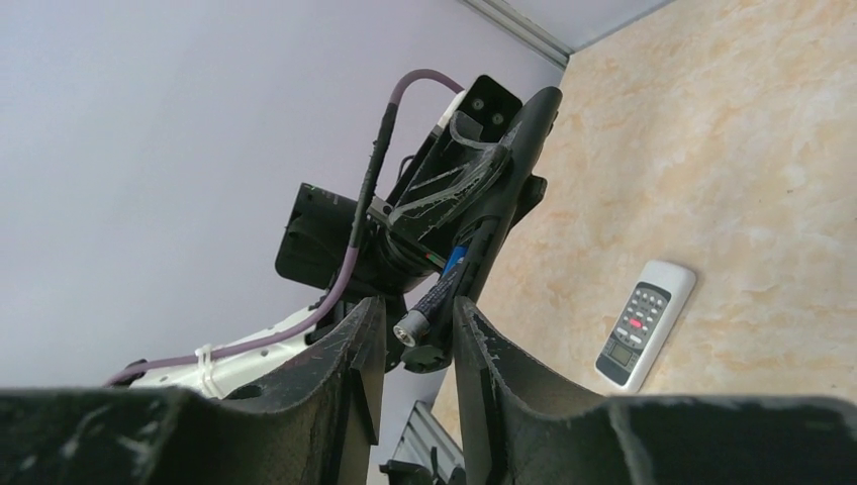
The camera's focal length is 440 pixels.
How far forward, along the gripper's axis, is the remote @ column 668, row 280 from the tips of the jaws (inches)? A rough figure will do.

6 inches

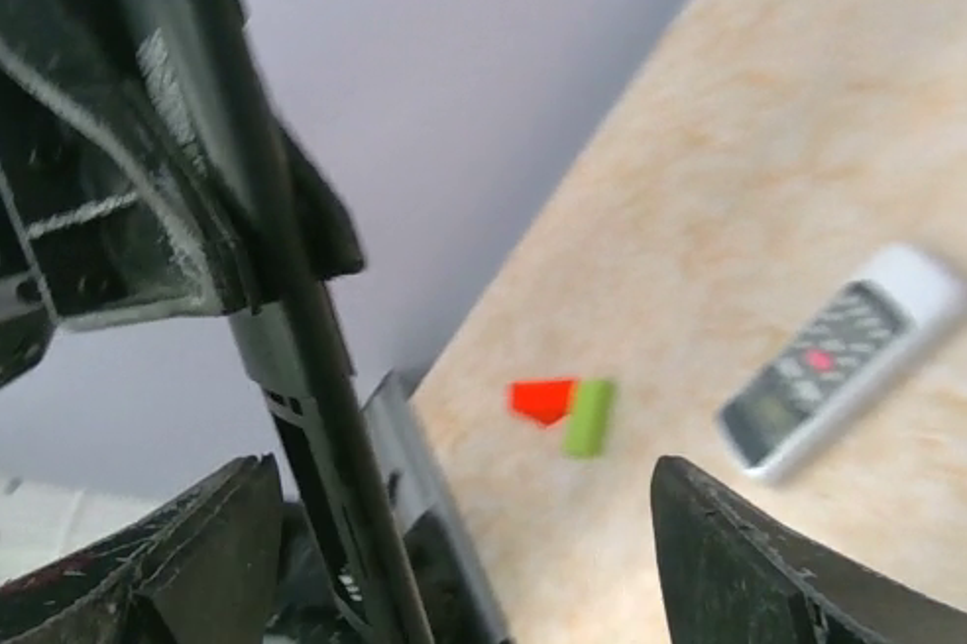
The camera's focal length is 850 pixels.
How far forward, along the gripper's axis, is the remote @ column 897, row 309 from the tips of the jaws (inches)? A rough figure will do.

7 inches

